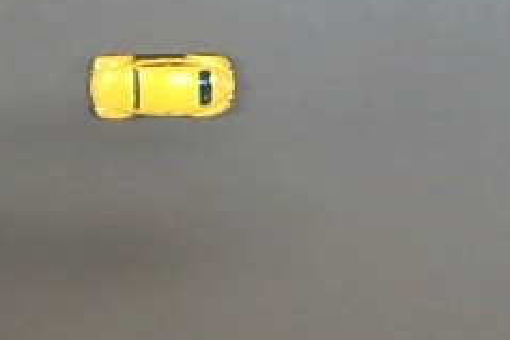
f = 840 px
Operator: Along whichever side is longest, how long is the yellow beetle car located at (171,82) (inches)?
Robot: 4.1
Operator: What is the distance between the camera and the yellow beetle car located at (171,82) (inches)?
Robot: 23.2
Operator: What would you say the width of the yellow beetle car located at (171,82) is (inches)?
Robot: 1.7
